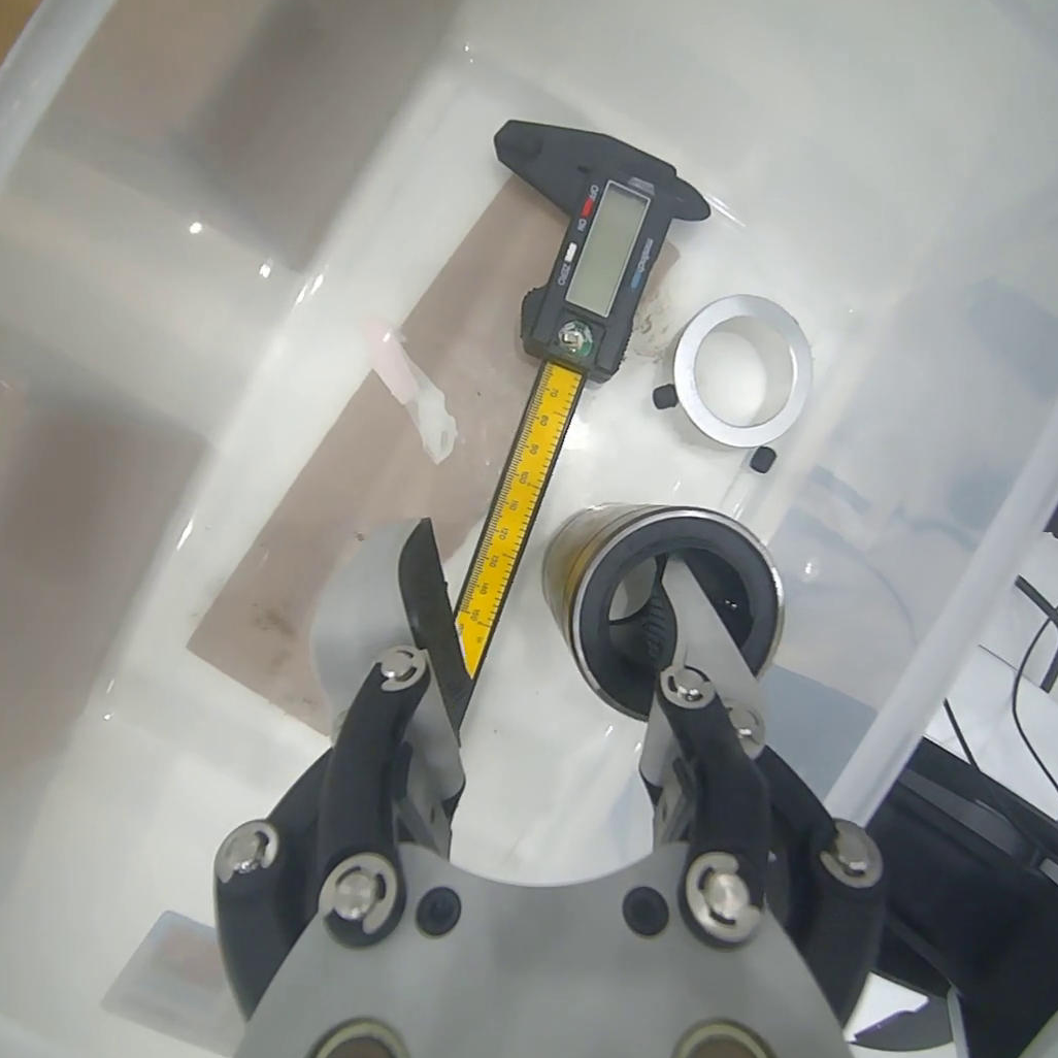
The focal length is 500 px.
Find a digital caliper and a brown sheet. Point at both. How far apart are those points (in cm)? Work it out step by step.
Digital caliper: pixel (602, 252), depth: about 15.2 cm
Brown sheet: pixel (357, 451), depth: about 16.9 cm
Offset across the image: about 10.2 cm
Depth offset = 16.9 - 15.2 = 1.7 cm
Straight-line distance = sqrt(offset across the image^2 + depth offset^2) = sqrt(10.2^2 + 1.7^2) = 10.3 cm
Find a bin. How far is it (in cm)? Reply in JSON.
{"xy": [1026, 408], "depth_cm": 10.1}
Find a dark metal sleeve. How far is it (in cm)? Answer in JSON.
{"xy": [746, 603], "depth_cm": 11.6}
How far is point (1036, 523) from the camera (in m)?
0.090
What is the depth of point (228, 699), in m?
0.176
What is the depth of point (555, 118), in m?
0.164
